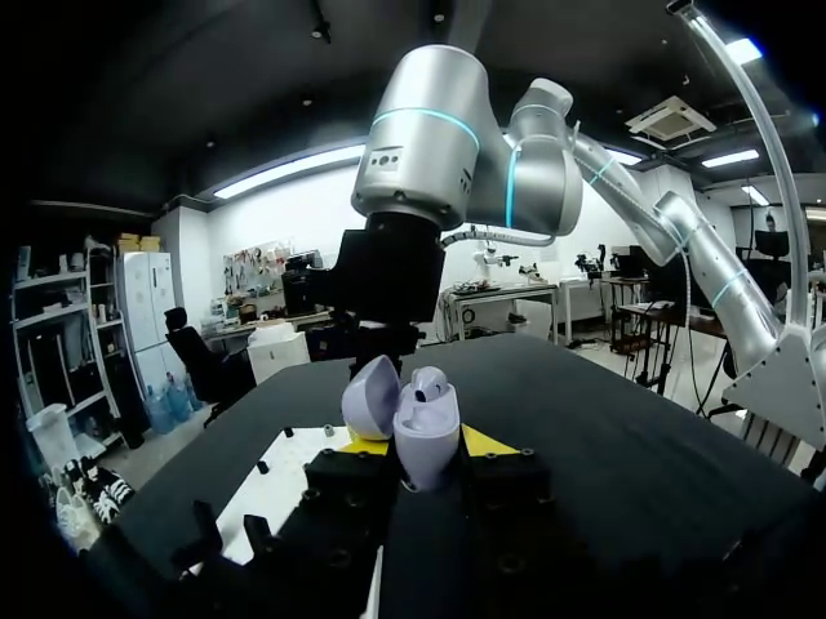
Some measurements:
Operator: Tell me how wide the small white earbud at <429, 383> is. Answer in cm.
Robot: 1.5 cm
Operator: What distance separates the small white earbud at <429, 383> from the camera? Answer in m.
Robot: 0.106 m
